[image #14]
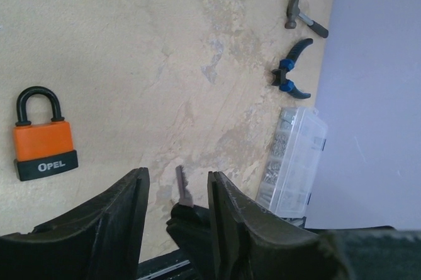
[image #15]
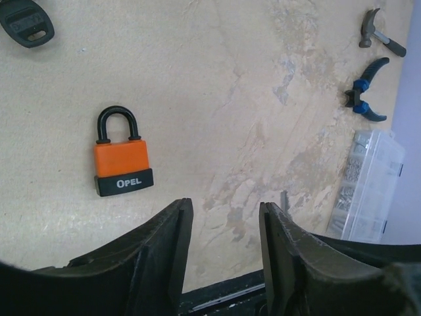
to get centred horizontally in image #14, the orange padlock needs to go right.
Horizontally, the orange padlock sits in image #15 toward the left.
